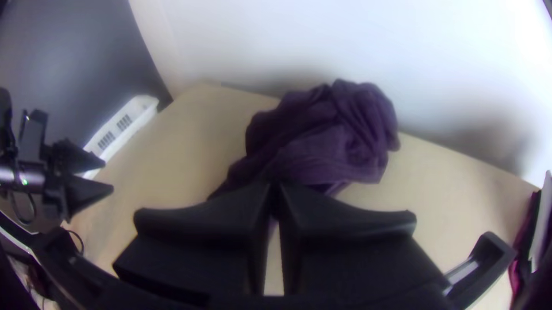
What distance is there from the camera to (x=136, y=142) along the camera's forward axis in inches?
19.09

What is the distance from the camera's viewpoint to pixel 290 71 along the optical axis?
55.2cm

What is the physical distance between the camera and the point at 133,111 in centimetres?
80.5

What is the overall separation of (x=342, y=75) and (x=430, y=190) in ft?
1.108

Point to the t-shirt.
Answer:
(333, 138)

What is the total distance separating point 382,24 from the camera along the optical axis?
0.317 meters

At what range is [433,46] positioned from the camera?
27.3cm

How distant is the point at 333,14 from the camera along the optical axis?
364mm

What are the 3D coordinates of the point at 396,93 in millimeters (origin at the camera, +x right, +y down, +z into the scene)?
(284, -91, 400)

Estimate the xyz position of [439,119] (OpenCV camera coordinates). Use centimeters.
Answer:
(39.6, -2.9, 35.9)

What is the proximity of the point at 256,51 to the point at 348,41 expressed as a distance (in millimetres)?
291

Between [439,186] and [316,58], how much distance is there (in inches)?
15.79

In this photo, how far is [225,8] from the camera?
1.682 ft

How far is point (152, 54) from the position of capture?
44.51 inches

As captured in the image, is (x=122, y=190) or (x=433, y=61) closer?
(x=433, y=61)

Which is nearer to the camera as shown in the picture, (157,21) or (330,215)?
(330,215)

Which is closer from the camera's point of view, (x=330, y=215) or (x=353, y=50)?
(x=330, y=215)

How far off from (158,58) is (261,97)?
41.10 inches
